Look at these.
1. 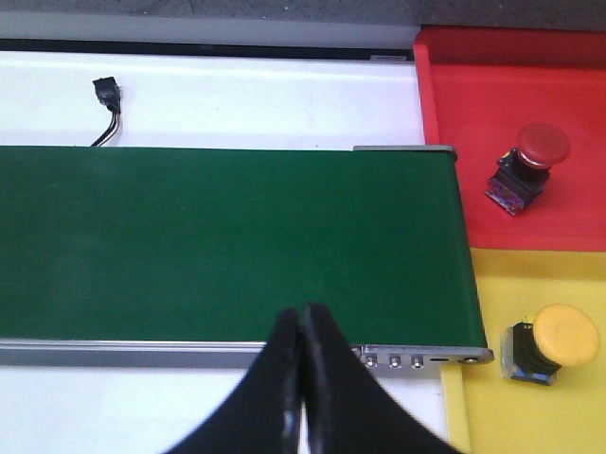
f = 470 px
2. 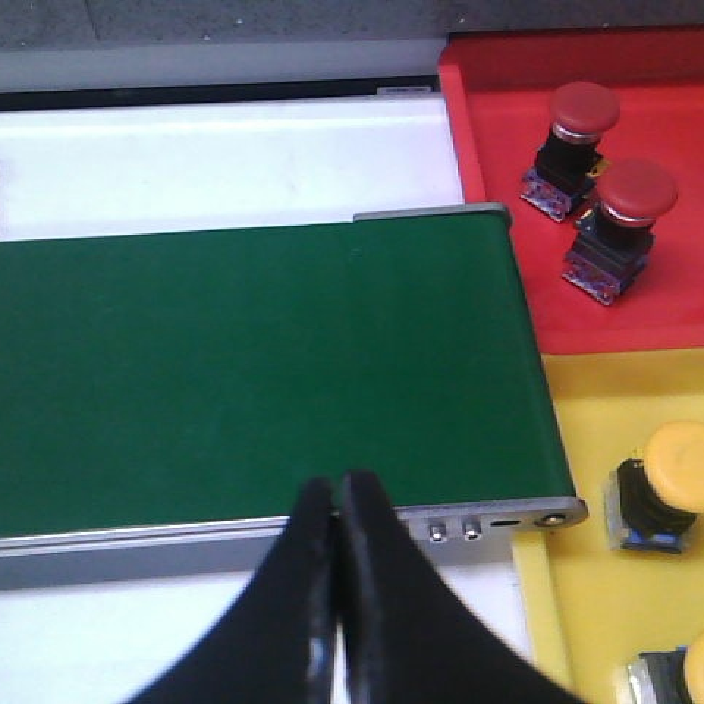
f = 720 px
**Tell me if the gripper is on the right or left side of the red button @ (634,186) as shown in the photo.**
Left.

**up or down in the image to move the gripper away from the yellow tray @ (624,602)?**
Up.

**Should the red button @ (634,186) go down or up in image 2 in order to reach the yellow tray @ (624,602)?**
Down.

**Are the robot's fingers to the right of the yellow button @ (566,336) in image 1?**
No.

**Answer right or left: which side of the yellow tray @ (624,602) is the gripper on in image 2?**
Left.

